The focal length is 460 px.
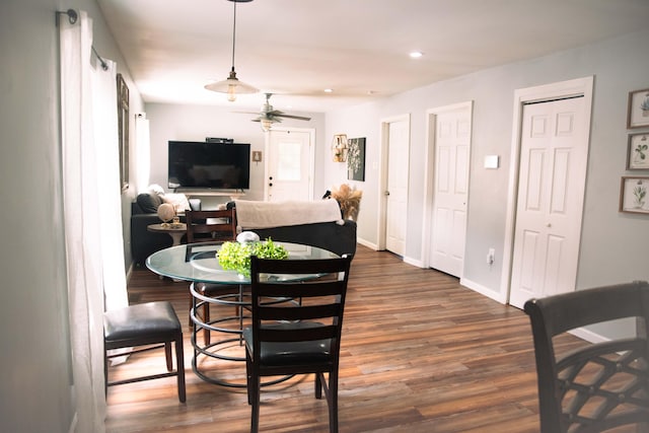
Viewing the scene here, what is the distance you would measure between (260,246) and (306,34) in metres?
1.94

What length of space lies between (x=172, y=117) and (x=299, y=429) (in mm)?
7619

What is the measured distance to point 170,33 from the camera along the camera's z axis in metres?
3.83

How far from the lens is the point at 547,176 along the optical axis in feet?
13.8

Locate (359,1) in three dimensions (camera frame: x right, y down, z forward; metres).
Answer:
(0.22, -1.36, 2.93)

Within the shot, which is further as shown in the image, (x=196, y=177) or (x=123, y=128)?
(x=196, y=177)

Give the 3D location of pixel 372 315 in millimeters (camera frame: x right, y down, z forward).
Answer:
(433, 894, 4152)

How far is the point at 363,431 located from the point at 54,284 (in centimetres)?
161

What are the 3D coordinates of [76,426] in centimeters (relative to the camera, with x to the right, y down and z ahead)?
(-115, 97, 214)

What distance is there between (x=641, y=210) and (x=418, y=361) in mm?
1945

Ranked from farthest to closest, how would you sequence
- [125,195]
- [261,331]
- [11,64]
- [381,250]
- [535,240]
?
[381,250]
[125,195]
[535,240]
[261,331]
[11,64]

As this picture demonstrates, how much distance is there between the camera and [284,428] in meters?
2.37

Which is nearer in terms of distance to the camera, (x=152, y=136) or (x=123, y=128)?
(x=123, y=128)

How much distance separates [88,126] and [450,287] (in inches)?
165

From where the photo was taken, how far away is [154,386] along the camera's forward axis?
9.05ft

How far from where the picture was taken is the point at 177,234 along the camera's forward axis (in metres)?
5.08

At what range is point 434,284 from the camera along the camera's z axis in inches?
211

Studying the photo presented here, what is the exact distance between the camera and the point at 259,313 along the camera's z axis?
2.07 meters

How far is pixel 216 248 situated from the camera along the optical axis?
3285mm

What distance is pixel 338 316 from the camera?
2.17m

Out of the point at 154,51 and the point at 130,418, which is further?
the point at 154,51

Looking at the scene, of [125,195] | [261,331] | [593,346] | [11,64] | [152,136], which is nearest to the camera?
[593,346]

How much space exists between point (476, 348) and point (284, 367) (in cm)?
192
